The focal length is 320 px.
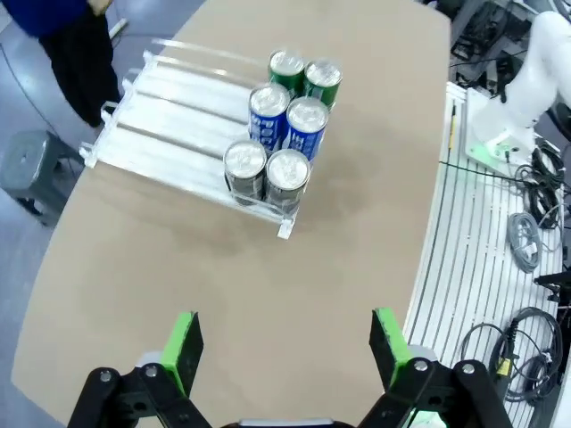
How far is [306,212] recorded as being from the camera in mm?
501

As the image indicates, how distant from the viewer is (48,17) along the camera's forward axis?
0.629 metres

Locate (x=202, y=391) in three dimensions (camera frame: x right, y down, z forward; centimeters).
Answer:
(-12.4, 25.7, 41.0)

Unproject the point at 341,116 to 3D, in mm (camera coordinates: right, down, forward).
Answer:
(98, -179, 557)

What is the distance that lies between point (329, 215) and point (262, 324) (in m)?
0.196

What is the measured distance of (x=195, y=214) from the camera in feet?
1.589

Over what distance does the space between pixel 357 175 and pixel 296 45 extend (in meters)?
0.305

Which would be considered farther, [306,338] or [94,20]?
[94,20]

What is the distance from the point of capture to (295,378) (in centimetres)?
42.8

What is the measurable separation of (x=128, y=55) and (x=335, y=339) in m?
2.000

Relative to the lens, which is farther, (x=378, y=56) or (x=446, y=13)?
(x=446, y=13)

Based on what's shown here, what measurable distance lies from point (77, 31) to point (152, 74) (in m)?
0.548

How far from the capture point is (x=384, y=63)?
0.608 m

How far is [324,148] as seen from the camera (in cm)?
53.5

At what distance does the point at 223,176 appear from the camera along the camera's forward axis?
1.637 ft

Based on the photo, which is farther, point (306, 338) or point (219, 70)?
point (219, 70)

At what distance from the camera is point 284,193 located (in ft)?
1.284

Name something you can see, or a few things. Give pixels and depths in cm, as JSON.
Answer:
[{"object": "dispenser", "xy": [170, 99], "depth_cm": 53.4}]
